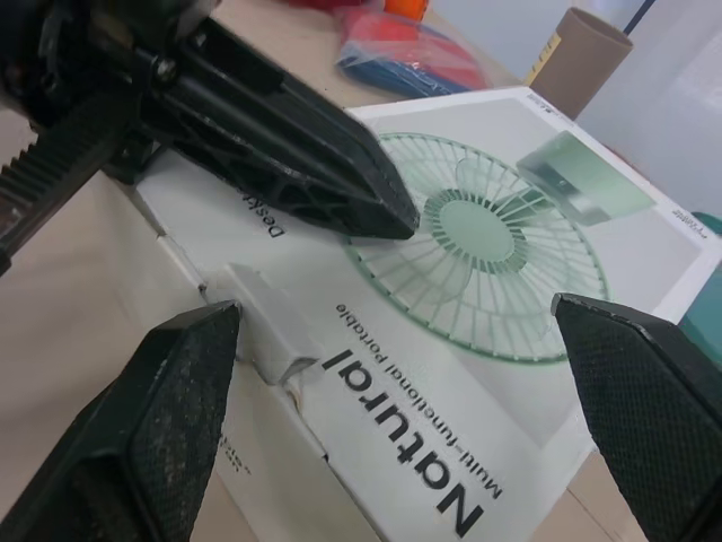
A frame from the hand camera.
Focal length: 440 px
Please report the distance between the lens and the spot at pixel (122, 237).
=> 14.0 centimeters.
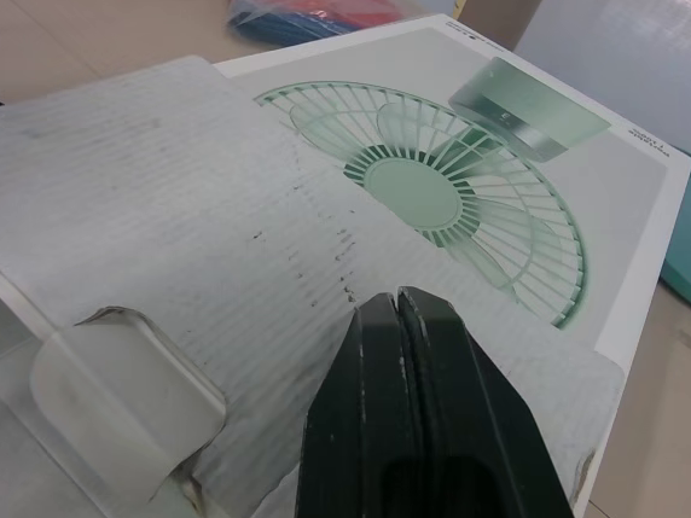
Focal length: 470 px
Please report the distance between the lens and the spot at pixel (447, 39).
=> 22.2 centimeters.
